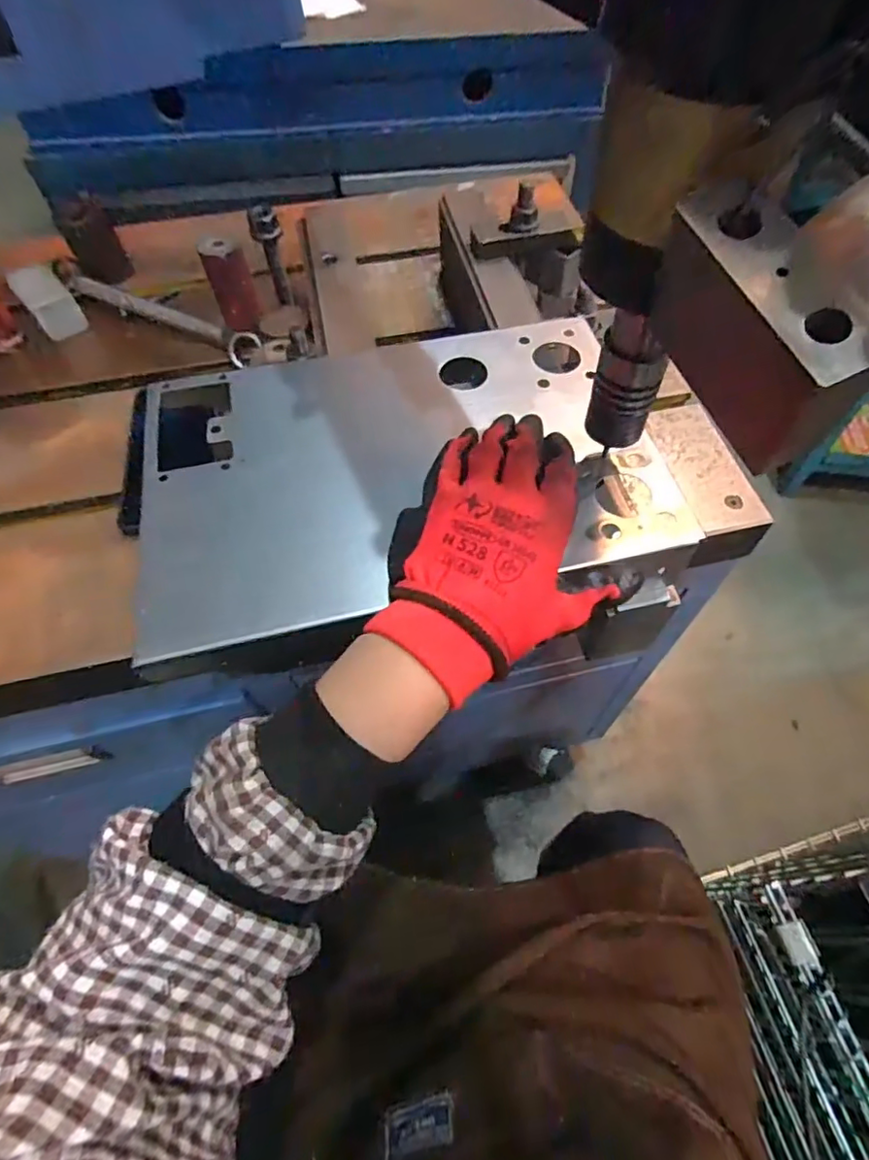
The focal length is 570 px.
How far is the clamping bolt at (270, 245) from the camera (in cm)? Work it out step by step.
Opposite edges: (257, 205), (290, 305)
Real span ≈ 9.2 cm
Span in pixels = √((290 - 257)² + (305 - 205)²) = 105 px
Distance = focal length × real span / span in pixels = 570 × 9.2 / 105 = 49.9 cm
